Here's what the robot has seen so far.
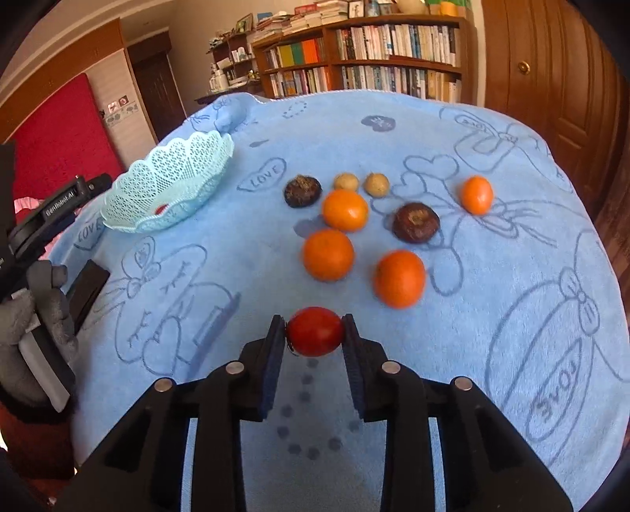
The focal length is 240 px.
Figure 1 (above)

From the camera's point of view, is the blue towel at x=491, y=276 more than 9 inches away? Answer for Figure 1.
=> No
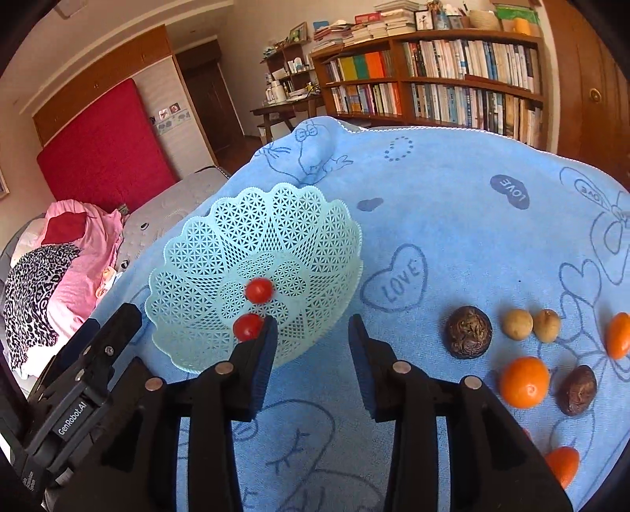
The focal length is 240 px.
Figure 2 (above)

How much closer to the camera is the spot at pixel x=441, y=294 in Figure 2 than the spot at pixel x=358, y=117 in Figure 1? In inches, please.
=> 8.1 inches
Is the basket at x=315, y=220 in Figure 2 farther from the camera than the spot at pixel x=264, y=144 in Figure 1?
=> No
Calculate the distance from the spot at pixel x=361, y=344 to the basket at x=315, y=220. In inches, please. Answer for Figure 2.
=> 7.1 inches
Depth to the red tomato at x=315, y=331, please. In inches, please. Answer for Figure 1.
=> 4.0 inches
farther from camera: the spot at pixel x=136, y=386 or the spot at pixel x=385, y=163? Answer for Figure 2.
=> The spot at pixel x=385, y=163
